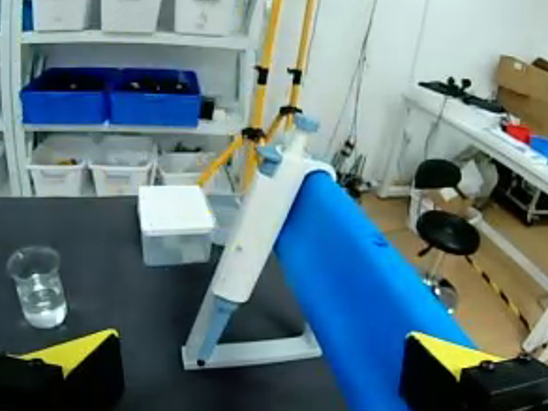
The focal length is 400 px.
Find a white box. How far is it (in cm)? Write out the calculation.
Position in the image: (177, 216)
Edges: (140, 227), (215, 223)
Size in pixels = sqrt((215 - 140)^2 + (227 - 223)^2) = 75 px
True size: about 10.6 cm
Distance from the camera = focal length * true size / size in pixels = 400 * 10.6 / 75 = 56.5 cm
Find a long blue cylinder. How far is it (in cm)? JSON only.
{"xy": [359, 323], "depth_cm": 18.3}
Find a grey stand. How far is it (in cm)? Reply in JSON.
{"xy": [252, 346], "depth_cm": 43.5}
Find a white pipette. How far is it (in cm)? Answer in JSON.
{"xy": [252, 220], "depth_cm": 26.7}
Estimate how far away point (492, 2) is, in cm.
247.5
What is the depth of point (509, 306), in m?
1.752
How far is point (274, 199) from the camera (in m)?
0.261
